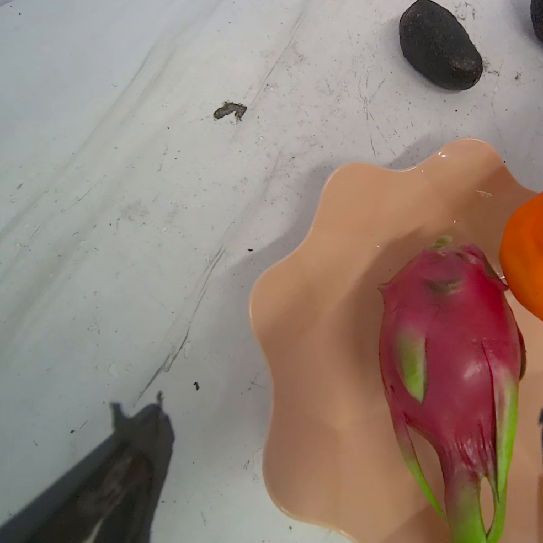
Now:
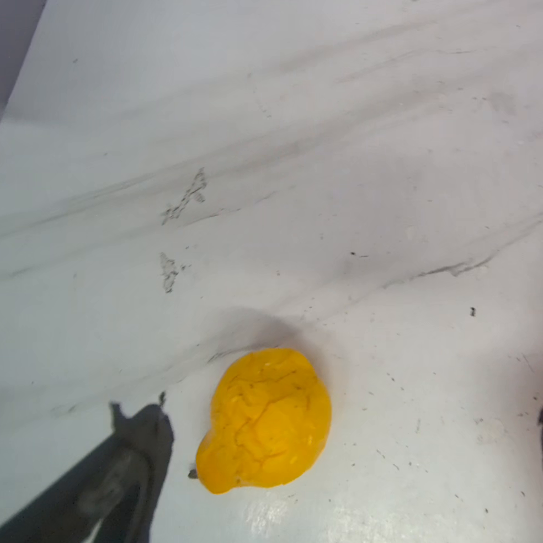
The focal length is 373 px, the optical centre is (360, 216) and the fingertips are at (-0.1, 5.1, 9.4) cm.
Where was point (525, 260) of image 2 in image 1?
[213, 312]
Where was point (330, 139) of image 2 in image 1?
[0, 356]
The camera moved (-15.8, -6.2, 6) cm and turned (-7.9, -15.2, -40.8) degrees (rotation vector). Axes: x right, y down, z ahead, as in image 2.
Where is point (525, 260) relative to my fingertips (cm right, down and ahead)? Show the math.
In image 1: (213, 312)
Lens distortion: small
Without the rotation = (213, 312) rotated by (7.9, 15.2, 40.8) degrees = (305, 181)
Shift in x = 305 - 525 = -220 px
Pixels from centre = 305 - 360 = -55 px
Depth = (focal length * move right - pixels from centre * move ahead) / shift = (373 * (-15.8) - (-55) * 6) / (-220) = (-5893.4 - (-330)) / (-220) = -5563.4 / (-220) = 25.3 cm
Right of the camera ≈ 11.2 cm
Down from the camera ≈ 2.8 cm
Offset = (right, down, depth) - fingertips = (11.2, 2.8, 25.3) - (-0.1, 5.1, 9.4) = (11.3, -2.3, 15.9) cm
If I closed now, would that point be between the fingertips? no
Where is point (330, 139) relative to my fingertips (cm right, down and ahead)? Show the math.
In image 1: (0, 356)
Lens distortion: small
Without the rotation = (0, 356) rotated by (7.9, 15.2, 40.8) degrees = (162, 97)
Shift in x = 162 - 330 = -168 px
Pixels from centre = 162 - 360 = -198 px
Depth = (focal length * move right - pixels from centre * move ahead) / shift = (373 * (-15.8) - (-198) * 6) / (-168) = (-5893.4 - (-1188)) / (-168) = -4705.4 / (-168) = 28.0 cm
Right of the camera ≈ -2.3 cm
Down from the camera ≈ -5.4 cm
Offset = (right, down, depth) - fingertips = (-2.3, -5.4, 28.0) - (-0.1, 5.1, 9.4) = (-2.2, -10.5, 18.6) cm
If I closed now, would that point be between the fingertips? no
